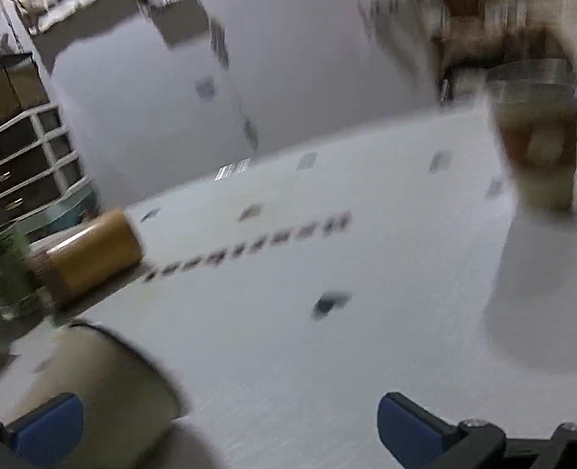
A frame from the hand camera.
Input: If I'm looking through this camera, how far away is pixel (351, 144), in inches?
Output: about 26 inches
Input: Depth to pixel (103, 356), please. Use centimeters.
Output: about 19 centimeters
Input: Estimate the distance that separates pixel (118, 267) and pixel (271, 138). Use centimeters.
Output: about 93 centimeters
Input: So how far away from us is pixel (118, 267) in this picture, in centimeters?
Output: about 47 centimeters
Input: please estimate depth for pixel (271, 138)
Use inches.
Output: about 52 inches
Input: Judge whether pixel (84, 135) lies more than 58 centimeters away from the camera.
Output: yes
